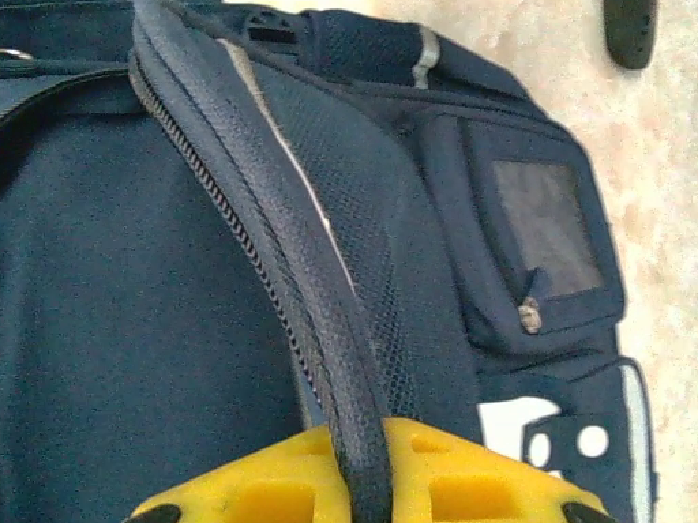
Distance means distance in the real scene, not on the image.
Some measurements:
(1) Give me the direct distance from point (352, 375) to point (588, 202).
Solution: approximately 0.297 m
(2) Give me the direct distance from point (491, 346) to point (293, 32).
Solution: approximately 0.176 m
(3) Give me the direct distance from point (439, 176) to point (657, 53).
Solution: approximately 0.436 m
(4) I'd like the distance from the camera to point (352, 375).
Solution: approximately 0.070 m
(5) Quick one: depth of point (491, 346)?
Solution: approximately 0.232 m
